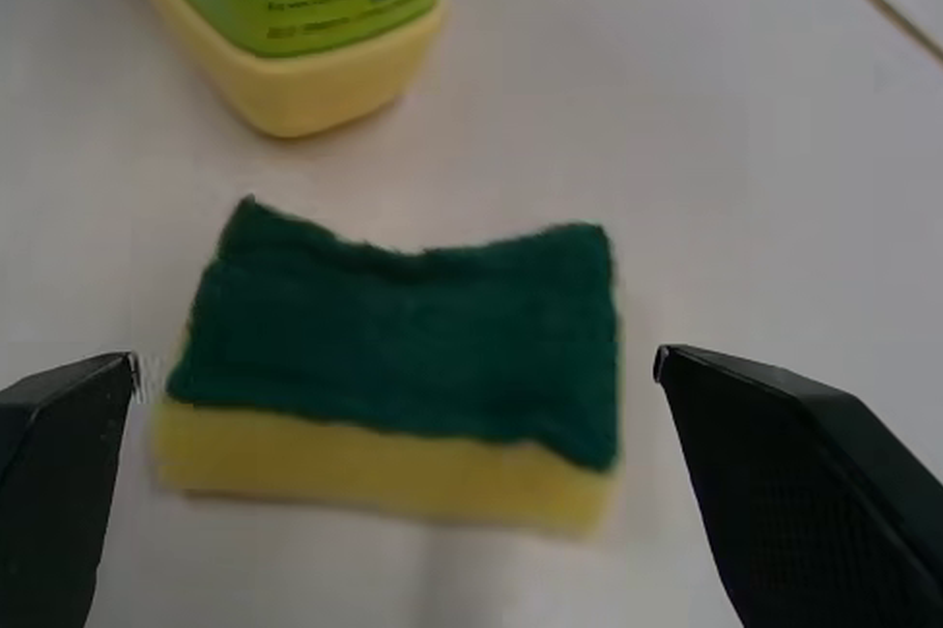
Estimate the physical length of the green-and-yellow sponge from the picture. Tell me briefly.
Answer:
My estimate is 8.0 centimeters.
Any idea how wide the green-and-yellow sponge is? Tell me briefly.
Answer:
I'd put it at 5.0 centimeters.
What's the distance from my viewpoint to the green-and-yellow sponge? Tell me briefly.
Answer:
About 13.9 centimeters from the camera.
